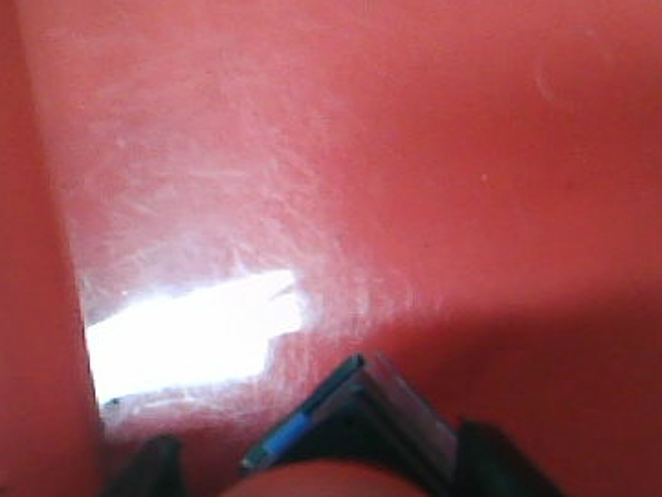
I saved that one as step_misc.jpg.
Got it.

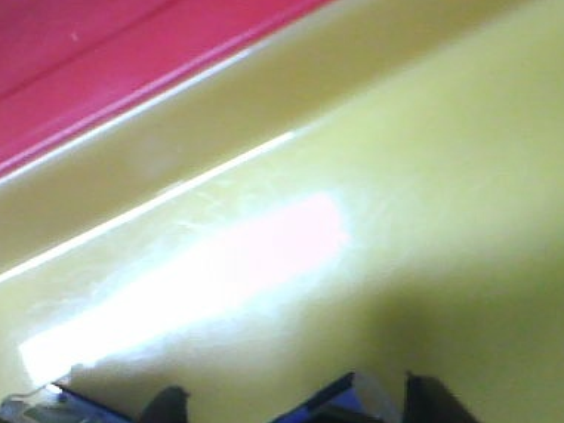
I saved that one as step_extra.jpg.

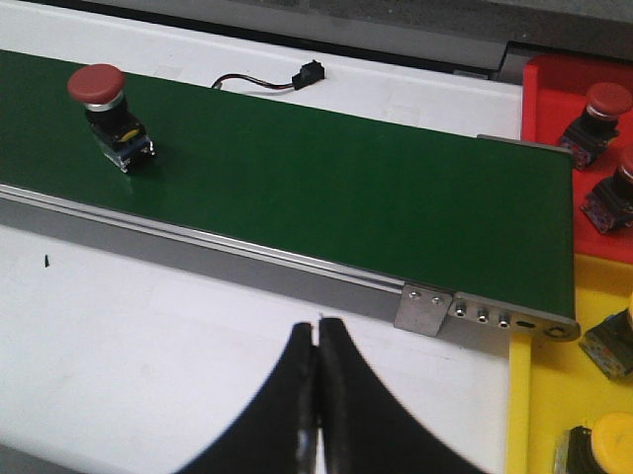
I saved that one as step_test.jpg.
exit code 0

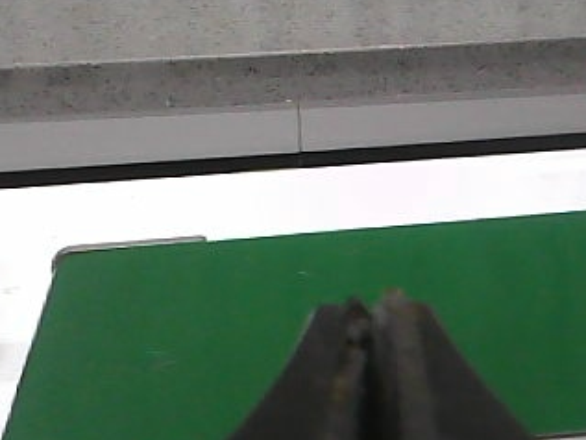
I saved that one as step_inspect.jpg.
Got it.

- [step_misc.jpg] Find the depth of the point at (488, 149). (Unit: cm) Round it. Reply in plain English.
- Maybe 19 centimetres.
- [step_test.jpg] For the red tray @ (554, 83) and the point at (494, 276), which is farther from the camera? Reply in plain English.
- the red tray @ (554, 83)
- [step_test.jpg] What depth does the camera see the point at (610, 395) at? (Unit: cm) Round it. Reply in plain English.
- Depth: 35 centimetres.
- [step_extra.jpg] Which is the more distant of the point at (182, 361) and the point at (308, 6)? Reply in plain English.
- The point at (182, 361) sits farther back.
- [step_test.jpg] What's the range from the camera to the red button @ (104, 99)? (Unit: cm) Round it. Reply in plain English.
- The camera is 34 centimetres from the red button @ (104, 99).
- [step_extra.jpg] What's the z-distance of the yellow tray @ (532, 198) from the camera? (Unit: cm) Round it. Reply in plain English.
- Roughly 16 centimetres.
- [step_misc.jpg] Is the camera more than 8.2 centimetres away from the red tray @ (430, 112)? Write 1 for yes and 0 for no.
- 1
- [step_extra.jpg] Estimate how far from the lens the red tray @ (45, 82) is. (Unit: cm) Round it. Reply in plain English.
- It's about 15 centimetres away.
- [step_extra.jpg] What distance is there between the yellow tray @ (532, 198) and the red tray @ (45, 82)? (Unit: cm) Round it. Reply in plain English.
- Close to 11 centimetres.
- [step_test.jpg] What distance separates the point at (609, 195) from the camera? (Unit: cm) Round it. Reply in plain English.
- Roughly 41 centimetres from the viewpoint.
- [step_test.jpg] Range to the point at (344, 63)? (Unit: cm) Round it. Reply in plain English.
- Maybe 58 centimetres.
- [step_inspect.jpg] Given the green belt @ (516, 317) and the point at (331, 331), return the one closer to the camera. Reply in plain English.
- The nearer one is the point at (331, 331).
